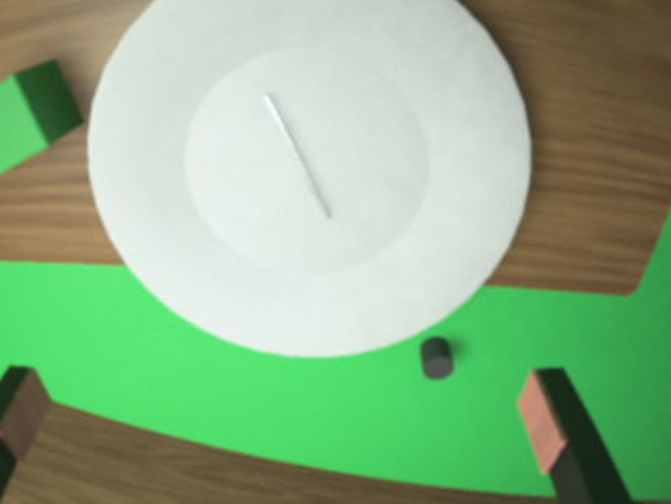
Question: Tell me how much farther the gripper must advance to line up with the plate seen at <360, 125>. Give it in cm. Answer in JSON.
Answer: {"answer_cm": 15.2}

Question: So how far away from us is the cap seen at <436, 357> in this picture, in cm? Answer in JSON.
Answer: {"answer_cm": 27.4}

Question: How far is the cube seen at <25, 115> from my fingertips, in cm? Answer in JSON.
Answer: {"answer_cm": 17.9}

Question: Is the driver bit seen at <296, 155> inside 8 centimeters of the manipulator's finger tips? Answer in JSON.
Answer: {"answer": false}

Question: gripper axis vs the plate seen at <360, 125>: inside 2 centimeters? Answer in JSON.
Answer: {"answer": false}

